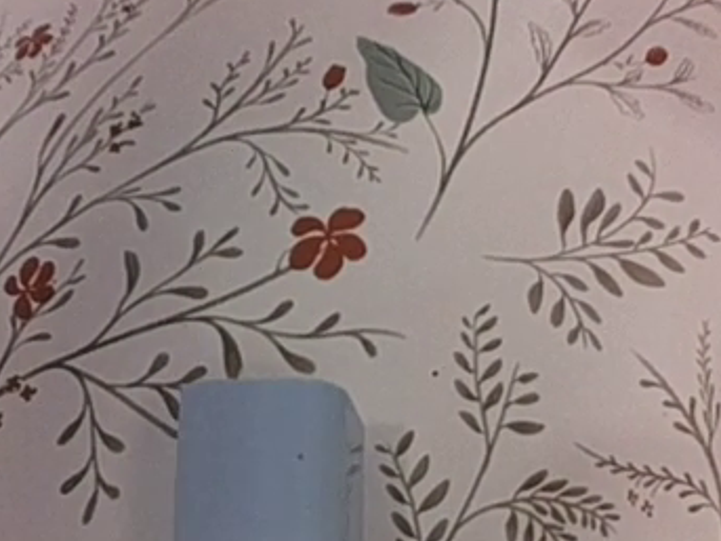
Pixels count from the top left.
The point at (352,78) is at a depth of 18.4 cm.
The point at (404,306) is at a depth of 15.4 cm.
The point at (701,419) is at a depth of 13.5 cm.
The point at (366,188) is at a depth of 16.8 cm.
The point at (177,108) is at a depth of 18.6 cm.
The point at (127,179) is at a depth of 17.7 cm.
